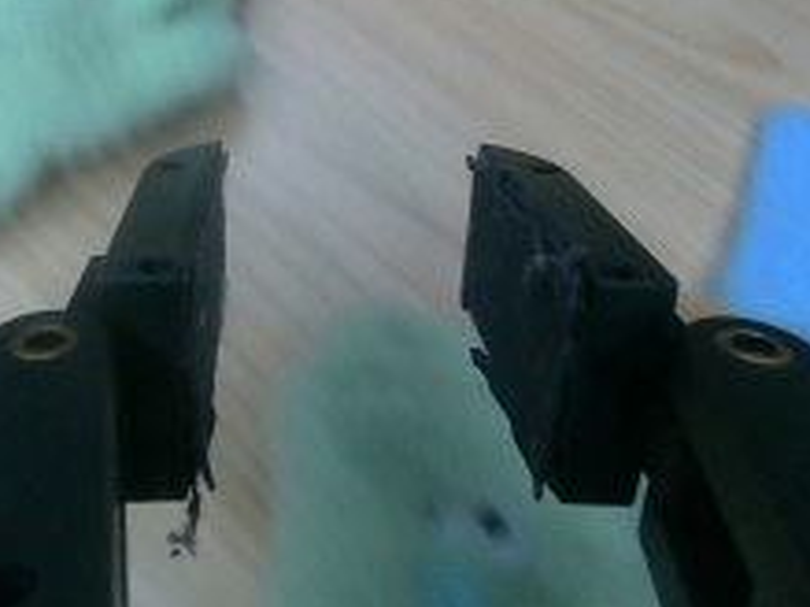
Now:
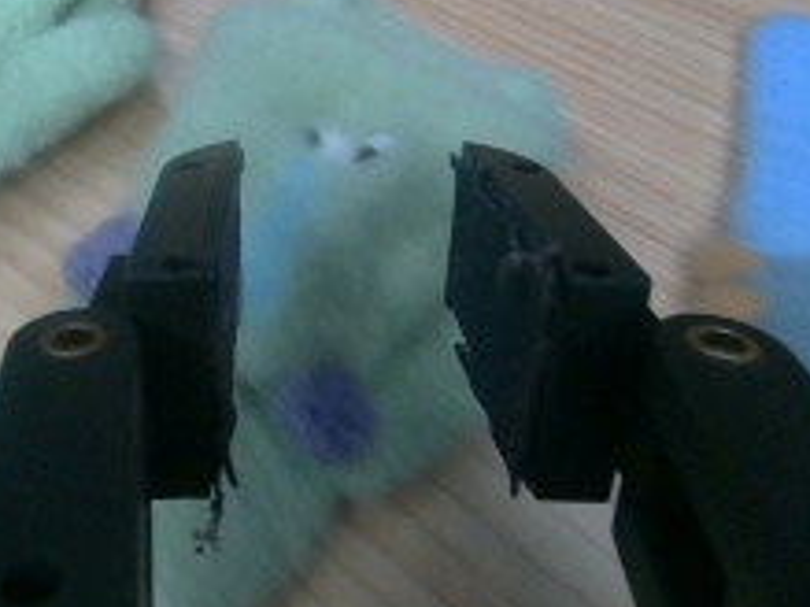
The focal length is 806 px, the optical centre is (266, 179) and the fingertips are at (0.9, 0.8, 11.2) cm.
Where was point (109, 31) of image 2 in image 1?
[209, 34]
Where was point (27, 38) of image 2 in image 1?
[140, 32]
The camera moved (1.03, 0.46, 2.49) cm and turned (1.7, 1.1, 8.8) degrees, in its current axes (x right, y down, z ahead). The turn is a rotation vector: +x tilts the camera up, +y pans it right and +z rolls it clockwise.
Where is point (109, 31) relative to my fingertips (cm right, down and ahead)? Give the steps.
Match in image 1: (209, 34)
Lens distortion: small
With the camera's turn undone = (209, 34) rotated by (-1.7, -1.1, -8.8) degrees = (174, 70)
Disparity in x = 174 - 109 = 65 px
Pixels from centre = 174 - 266 = -92 px
Depth = (focal length * move right - pixels from centre * move ahead) / disparity = (806 * 1.03 - (-92) * 2.49) / 65 = (830.18 - (-229.08)) / 65 = 1059.26 / 65 = 16.3 cm
Right of the camera = (x - centre x) * depth / focal length = (109 - 266) * 16.3 / 806 = -3.2 cm
Down from the camera = (y - centre y) * depth / focal length = (31 - 179) * 16.3 / 806 = -3.0 cm
From the fingertips = (right, down, depth) - fingertips = (-3.2, -3.0, 16.3) - (0.9, 0.8, 11.2) = (-4.1, -3.8, 5.1) cm
Would the fingertips close on that exact spot? no
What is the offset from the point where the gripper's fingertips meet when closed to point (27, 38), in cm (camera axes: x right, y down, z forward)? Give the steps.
Match in image 1: (140, 32)
Lens distortion: small
With the camera's turn undone = (140, 32) rotated by (-1.7, -1.1, -8.8) degrees = (106, 78)
Disparity in x = 106 - 27 = 79 px
Pixels from centre = 106 - 266 = -160 px
Depth = (focal length * move right - pixels from centre * move ahead) / disparity = (806 * 1.03 - (-160) * 2.49) / 79 = (830.18 - (-398.4)) / 79 = 1228.58 / 79 = 15.6 cm
Right of the camera = (x - centre x) * depth / focal length = (27 - 266) * 15.6 / 806 = -4.6 cm
Down from the camera = (y - centre y) * depth / focal length = (38 - 179) * 15.6 / 806 = -2.7 cm
From the fingertips = (right, down, depth) - fingertips = (-4.6, -2.7, 15.6) - (0.9, 0.8, 11.2) = (-5.5, -3.5, 4.4) cm
Would the fingertips close on that exact spot? no
